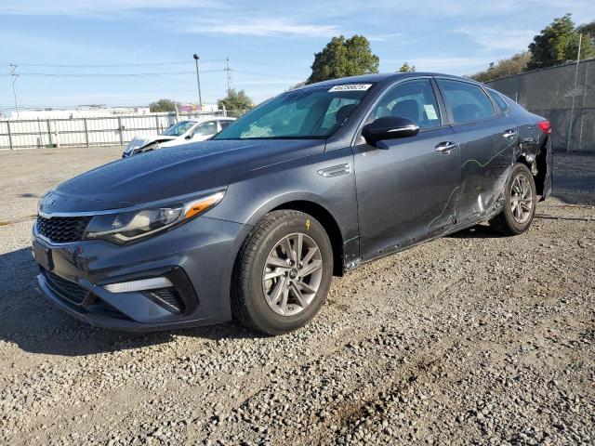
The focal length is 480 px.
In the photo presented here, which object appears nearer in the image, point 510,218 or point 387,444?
point 387,444

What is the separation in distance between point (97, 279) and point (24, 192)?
9.09m

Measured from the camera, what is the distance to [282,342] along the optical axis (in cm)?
300

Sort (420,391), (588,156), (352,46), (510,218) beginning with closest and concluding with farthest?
(420,391) < (510,218) < (588,156) < (352,46)

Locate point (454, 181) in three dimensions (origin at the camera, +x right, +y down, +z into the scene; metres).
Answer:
(1.32, -0.35, 4.06)

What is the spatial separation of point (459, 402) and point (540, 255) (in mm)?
2690

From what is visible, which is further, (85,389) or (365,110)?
(365,110)

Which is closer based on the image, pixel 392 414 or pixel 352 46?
pixel 392 414

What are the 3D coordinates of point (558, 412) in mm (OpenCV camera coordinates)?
(1194, 866, 2197)

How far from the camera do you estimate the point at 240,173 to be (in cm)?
292

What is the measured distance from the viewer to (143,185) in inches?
113

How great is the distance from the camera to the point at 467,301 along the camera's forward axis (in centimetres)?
351

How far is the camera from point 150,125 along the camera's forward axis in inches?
1444

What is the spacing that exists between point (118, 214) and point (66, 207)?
0.50 metres

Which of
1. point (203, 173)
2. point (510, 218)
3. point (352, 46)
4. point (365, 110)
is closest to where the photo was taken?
point (203, 173)

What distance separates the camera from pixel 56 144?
3484 cm

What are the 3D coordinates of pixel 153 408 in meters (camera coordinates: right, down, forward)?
(-0.71, 0.92, 2.38)

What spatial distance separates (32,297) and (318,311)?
2.36 meters

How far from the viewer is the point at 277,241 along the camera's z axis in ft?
9.59

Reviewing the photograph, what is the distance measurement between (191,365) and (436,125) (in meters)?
2.75

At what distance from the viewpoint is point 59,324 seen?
133 inches

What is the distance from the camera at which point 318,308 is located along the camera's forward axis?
10.6 ft

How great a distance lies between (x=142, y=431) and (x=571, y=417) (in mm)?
1941
